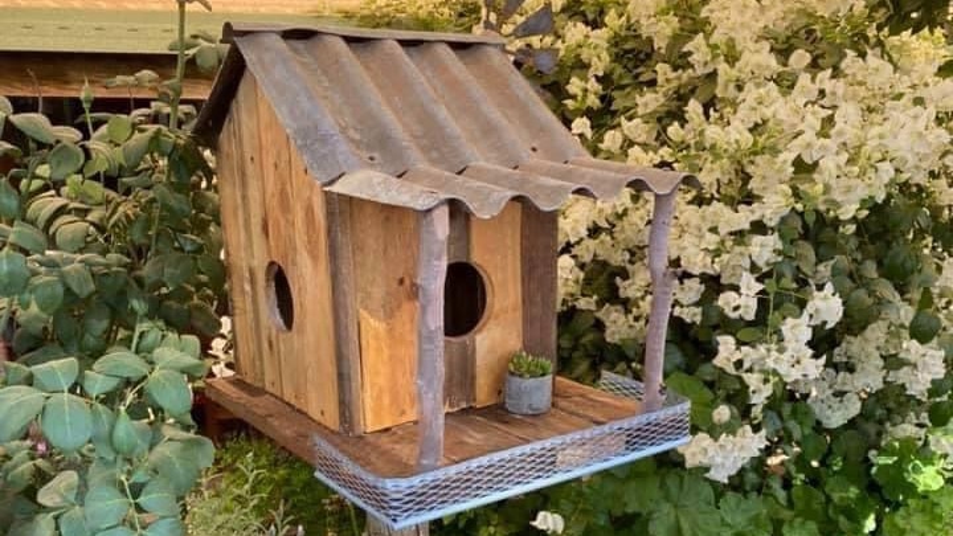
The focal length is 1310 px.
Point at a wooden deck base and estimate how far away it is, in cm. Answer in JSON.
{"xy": [404, 437], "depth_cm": 104.8}
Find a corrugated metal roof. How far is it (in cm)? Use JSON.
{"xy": [420, 118], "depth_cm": 103.9}
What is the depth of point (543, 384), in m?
1.082
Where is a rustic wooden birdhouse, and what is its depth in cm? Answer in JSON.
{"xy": [404, 257], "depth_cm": 104.7}
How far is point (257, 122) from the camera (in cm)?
107.6
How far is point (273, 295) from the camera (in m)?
1.137
